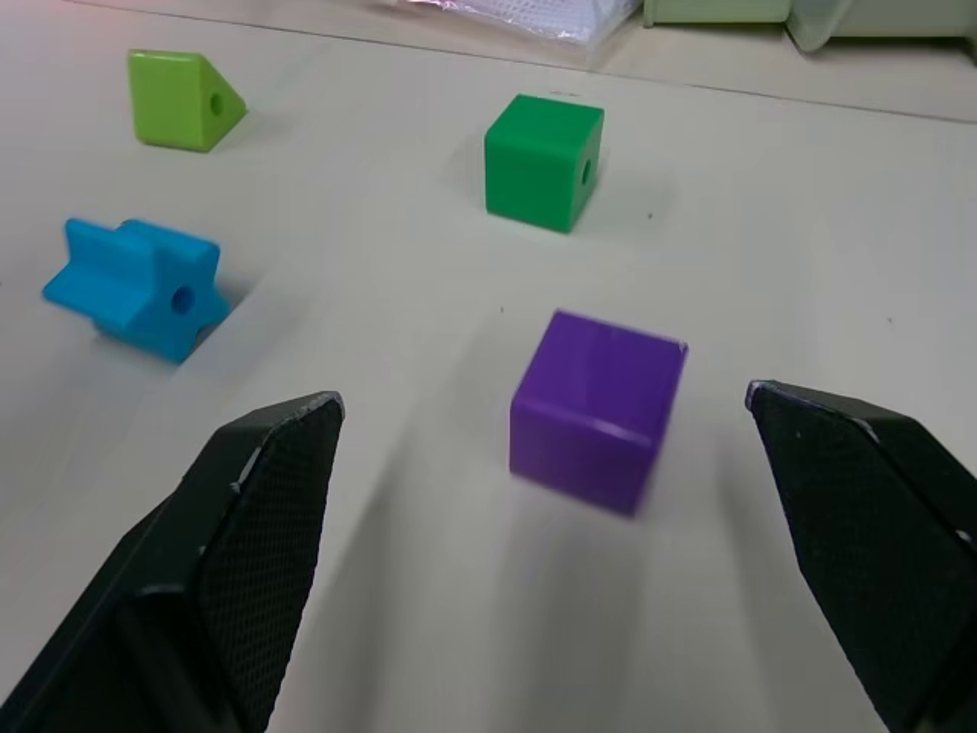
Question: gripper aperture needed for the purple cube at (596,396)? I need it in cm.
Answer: 3

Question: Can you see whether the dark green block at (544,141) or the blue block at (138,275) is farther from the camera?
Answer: dark green block

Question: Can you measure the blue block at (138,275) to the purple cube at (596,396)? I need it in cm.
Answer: 11

